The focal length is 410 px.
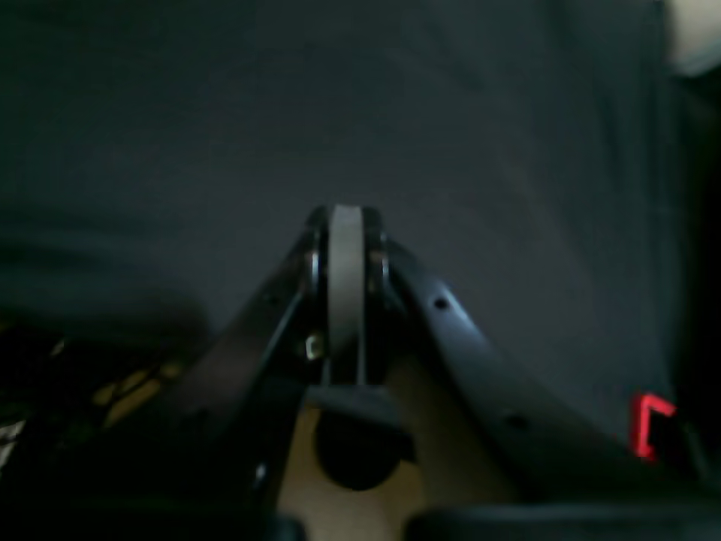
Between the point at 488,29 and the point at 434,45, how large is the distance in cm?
5.9

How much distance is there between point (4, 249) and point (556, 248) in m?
0.299

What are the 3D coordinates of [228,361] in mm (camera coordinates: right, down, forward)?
(-21, 14, 65)

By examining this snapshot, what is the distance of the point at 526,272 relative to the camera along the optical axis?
0.877ft

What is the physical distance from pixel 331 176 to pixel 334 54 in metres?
0.078

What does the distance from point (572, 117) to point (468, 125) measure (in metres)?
0.112

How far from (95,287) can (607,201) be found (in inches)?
13.49

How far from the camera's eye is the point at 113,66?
0.182 meters

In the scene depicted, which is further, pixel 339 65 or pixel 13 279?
pixel 339 65

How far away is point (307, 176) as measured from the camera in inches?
8.39

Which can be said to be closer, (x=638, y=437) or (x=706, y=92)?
(x=638, y=437)

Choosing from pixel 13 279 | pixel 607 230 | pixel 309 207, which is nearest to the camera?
pixel 13 279

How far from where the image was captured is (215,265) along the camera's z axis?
183mm

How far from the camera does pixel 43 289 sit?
15.4 cm

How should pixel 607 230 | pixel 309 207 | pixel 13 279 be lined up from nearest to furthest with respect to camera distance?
pixel 13 279 → pixel 309 207 → pixel 607 230

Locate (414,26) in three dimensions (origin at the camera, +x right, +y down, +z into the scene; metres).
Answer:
(0.035, -0.160, 0.271)

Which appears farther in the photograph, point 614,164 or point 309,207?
point 614,164

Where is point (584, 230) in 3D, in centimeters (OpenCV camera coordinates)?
(16.3, -2.9, 30.2)

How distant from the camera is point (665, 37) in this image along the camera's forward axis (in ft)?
1.387

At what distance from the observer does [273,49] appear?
22.0 cm

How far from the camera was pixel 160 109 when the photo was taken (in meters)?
0.187

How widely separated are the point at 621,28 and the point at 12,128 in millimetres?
477

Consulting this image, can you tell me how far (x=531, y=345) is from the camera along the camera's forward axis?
255mm
